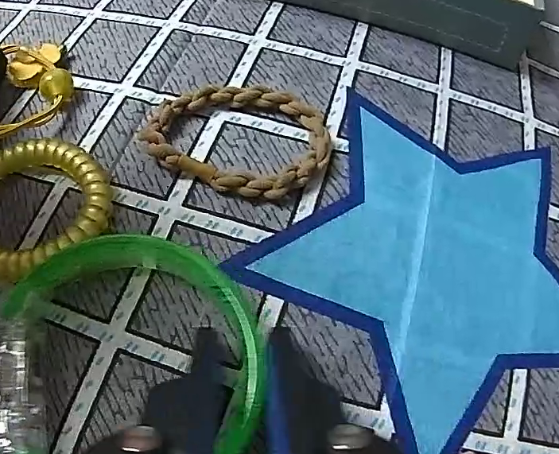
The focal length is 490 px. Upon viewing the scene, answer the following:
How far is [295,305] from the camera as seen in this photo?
138mm

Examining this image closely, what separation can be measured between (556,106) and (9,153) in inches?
8.81

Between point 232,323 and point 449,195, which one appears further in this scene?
point 449,195

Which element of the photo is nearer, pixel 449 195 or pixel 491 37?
pixel 449 195

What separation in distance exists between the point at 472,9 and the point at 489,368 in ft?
0.46

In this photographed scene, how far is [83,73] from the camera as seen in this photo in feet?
0.58

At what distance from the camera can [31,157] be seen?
15.1 centimetres

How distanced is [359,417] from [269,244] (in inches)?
2.23

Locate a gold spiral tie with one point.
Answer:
[37,154]

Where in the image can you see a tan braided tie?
(244,182)

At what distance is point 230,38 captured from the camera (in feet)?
0.63

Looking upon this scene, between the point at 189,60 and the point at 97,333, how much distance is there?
0.11 meters

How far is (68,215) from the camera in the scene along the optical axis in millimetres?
146

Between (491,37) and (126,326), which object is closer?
(126,326)

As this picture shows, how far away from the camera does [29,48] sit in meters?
0.17

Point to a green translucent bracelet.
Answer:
(125, 250)

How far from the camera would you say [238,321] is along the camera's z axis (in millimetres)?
126

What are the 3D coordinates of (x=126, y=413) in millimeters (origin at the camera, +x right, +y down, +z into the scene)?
(-40, 49, 118)

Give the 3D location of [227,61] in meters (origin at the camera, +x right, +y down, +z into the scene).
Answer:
(-0.020, -0.065, 0.185)

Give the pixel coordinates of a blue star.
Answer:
(443,260)

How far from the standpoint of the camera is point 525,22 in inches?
6.86
